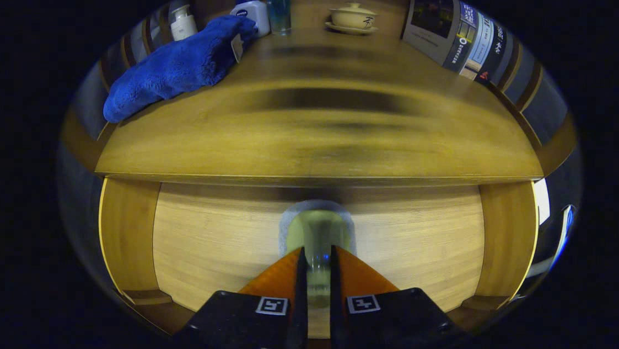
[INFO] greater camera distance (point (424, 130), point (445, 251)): Point (445, 251)
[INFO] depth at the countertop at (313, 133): 9.5cm
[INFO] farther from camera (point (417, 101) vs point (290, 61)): Point (290, 61)
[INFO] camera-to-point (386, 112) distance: 10.1cm
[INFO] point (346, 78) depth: 12.0cm
